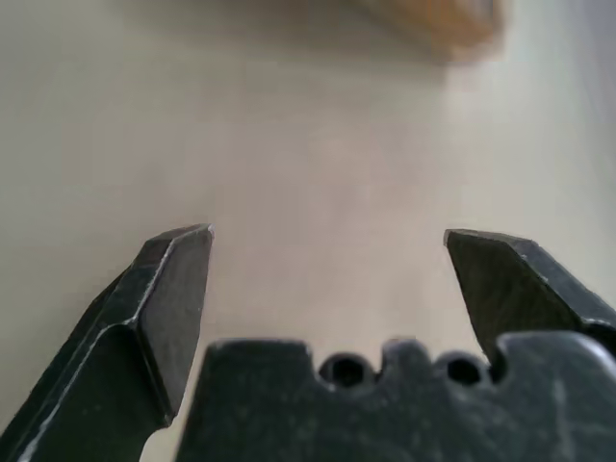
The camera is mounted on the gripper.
The distance between the lens and the spot at (531, 326) is 6.7 centimeters.
The spot at (193, 338) lies at roughly 8.2 centimeters from the camera.
In this image, the depth of the spot at (552, 269) is roughly 6.9 centimeters.
The distance from the camera to the spot at (143, 341) comes out to 6.1 centimeters.
In the real scene, the spot at (193, 338) and the spot at (143, 341) are separated by 2.2 centimeters, point to point.
